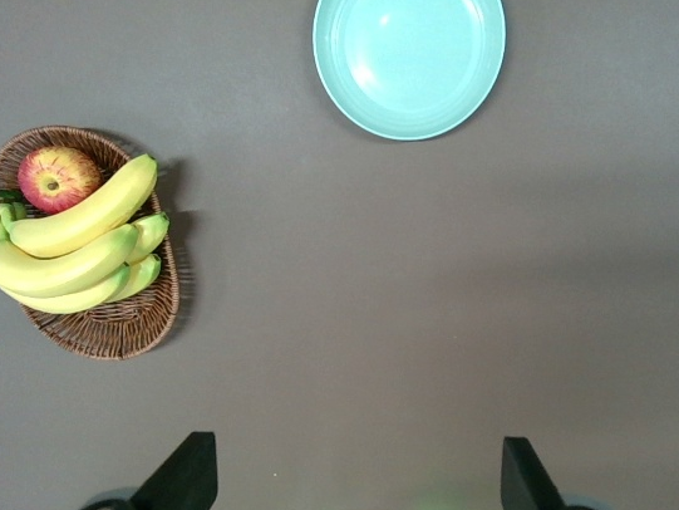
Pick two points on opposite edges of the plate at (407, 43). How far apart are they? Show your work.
True size ≈ 19.4 cm
Edge pixels: (315, 57), (502, 57)
Apparent size = 502 − 315 = 187 px
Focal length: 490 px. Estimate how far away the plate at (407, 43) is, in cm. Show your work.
Depth = focal length × true size ÷ apparent size = 490 × 19.4 ÷ 187 = 50.8 cm
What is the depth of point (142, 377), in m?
0.645
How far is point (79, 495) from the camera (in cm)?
70.5
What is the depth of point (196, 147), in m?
0.556
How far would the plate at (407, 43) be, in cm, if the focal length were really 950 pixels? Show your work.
Depth = focal length × true size ÷ apparent size = 950 × 19.4 ÷ 187 = 98.6 cm
